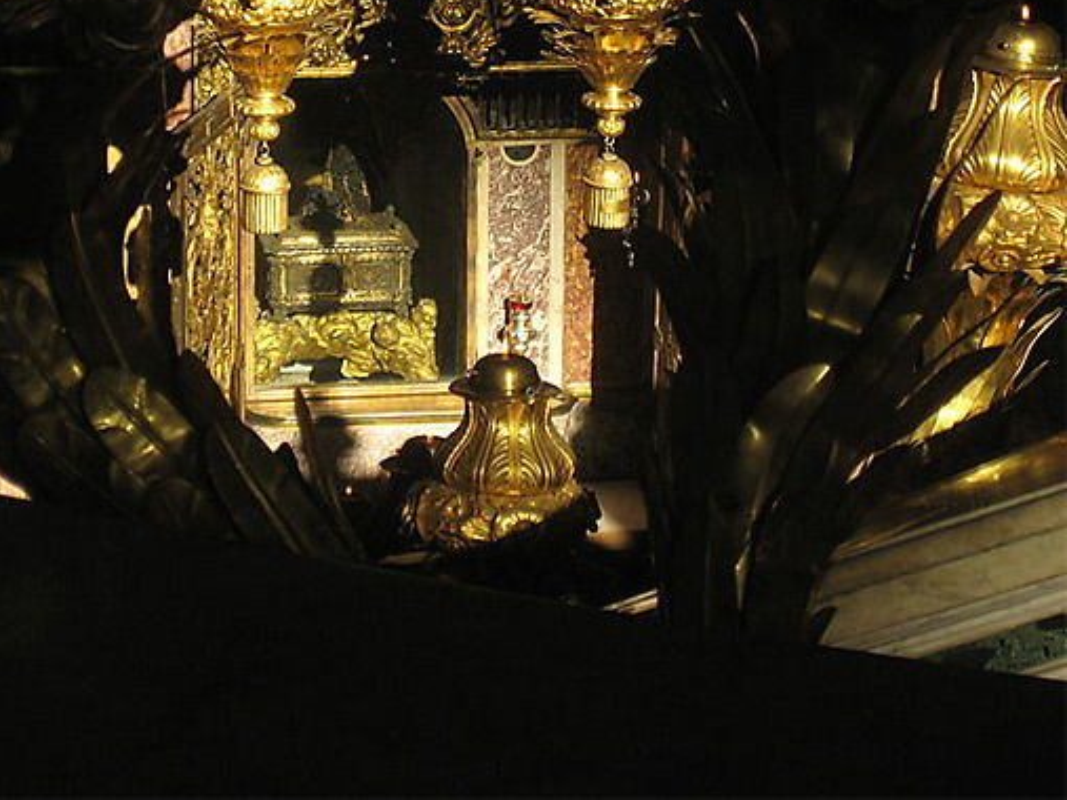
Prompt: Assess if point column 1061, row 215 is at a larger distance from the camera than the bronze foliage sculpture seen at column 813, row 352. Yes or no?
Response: yes

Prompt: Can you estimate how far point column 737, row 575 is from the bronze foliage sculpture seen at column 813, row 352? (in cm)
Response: 26.4 centimeters

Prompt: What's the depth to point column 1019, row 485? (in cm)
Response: 445.7 centimeters

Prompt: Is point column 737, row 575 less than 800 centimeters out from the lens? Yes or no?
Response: yes

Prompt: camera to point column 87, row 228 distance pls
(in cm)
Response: 430.4 centimeters

